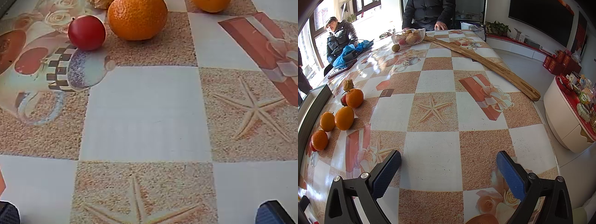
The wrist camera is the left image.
The physical width of the red tomato near (86,32) comes out to 2.4cm.
Measured from the camera, the largest orange near (137,15) is 16.0cm away.
